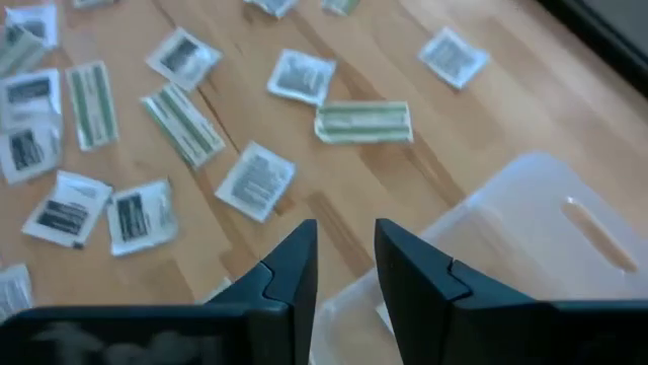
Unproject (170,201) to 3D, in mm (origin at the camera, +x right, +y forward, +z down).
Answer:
(-127, 276, 18)

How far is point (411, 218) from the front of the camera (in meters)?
0.276

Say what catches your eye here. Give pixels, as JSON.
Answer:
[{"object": "clear tub", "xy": [527, 233]}]

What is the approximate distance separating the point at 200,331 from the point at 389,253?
0.066 meters

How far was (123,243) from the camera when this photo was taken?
263 millimetres

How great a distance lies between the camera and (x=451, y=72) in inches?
12.75

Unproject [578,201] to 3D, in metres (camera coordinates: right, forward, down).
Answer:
(0.223, 0.284, 0.019)

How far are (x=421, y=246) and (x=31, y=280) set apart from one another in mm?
309

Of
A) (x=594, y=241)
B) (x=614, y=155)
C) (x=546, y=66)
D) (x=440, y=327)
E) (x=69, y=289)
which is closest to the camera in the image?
(x=440, y=327)

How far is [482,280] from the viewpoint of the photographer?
6.7cm

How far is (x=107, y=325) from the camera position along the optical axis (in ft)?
0.108

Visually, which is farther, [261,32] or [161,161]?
[261,32]

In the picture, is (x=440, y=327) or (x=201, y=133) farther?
(x=201, y=133)

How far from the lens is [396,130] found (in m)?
0.302

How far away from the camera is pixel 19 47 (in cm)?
32.2

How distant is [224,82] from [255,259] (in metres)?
0.169

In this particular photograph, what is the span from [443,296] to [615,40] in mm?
406

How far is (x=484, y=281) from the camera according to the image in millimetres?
66
